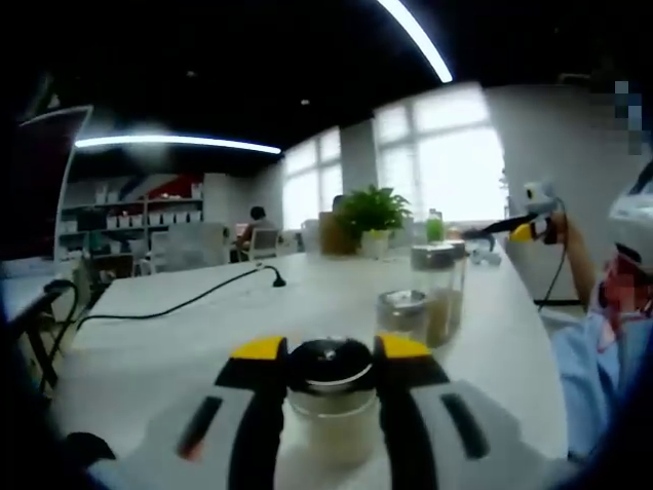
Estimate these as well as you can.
the spot at pixel (379, 186) z distance from camera - 2.83 m
further back: the spot at pixel (468, 91) or the spot at pixel (188, 343) - the spot at pixel (468, 91)
Euclidean distance the spot at pixel (393, 171) to the spot at pixel (468, 91) - 1.57 m
the spot at pixel (447, 197) z distance from camera - 2.21 m
the spot at pixel (333, 158) distance from viewpoint - 3.42 m
the spot at pixel (242, 197) compared to the spot at pixel (393, 171), nearer - the spot at pixel (393, 171)
